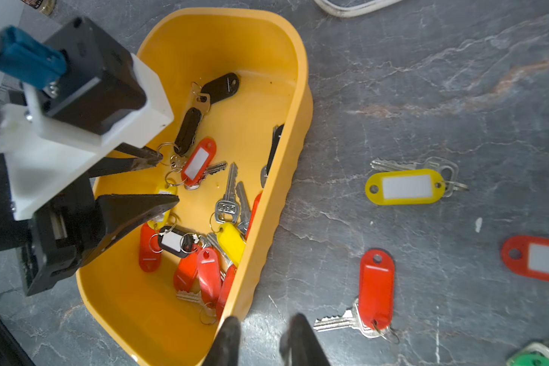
1. To the gripper's fingertips, which is closer: the red-tagged key at <376, 263> or the yellow storage box at <202, 43>?
red-tagged key
2. right or left: where does the yellow-tagged key at <416, 186> have to go to get to the yellow storage box at <202, 43>?
left
3. Toward the yellow-tagged key at <416, 186> in the image: is the red-tagged key at <376, 263> moved up or down?
up
4. With a forward move of 180mm, do the fingertips end up short of where they'd be level with the yellow-tagged key at <416, 186>?
nope
